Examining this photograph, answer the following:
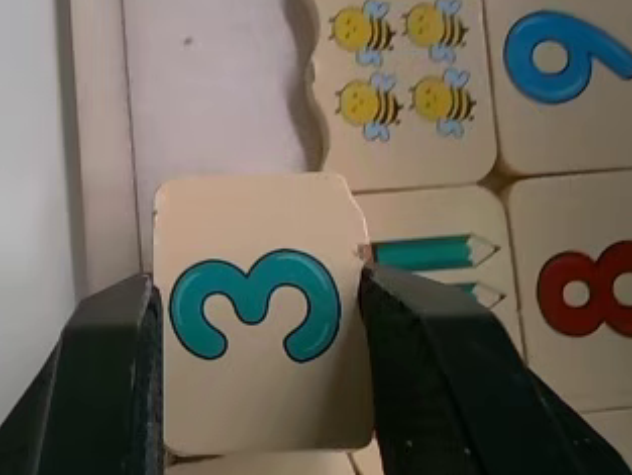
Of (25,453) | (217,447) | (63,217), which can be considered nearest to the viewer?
(25,453)

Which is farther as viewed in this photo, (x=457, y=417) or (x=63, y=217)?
(x=63, y=217)

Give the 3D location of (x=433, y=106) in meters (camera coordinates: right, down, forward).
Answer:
(0.018, -0.020, 0.126)

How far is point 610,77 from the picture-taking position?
0.434ft

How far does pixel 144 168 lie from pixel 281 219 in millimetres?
30

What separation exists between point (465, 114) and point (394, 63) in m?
0.01

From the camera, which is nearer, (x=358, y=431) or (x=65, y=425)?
(x=65, y=425)

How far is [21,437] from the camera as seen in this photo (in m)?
0.07

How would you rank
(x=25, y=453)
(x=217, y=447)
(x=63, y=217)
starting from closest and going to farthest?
(x=25, y=453), (x=217, y=447), (x=63, y=217)

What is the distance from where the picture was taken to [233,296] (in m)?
0.10

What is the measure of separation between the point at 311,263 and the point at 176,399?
23 mm

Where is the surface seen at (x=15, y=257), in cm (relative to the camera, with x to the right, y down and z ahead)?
(-4.6, 0.3, 11.7)

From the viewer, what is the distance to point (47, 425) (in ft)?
0.21

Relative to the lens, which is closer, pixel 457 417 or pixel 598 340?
pixel 457 417

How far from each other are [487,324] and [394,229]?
0.04 metres

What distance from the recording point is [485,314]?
3.24 inches

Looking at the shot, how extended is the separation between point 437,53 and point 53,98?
0.198ft

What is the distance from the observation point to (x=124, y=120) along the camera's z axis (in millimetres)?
119

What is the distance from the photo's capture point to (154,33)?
0.402 feet

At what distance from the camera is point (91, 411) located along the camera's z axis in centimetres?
6.7

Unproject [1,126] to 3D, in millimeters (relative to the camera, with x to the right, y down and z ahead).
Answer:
(-49, -17, 118)

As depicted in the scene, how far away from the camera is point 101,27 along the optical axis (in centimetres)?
12.0

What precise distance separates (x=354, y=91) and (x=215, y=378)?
0.05m
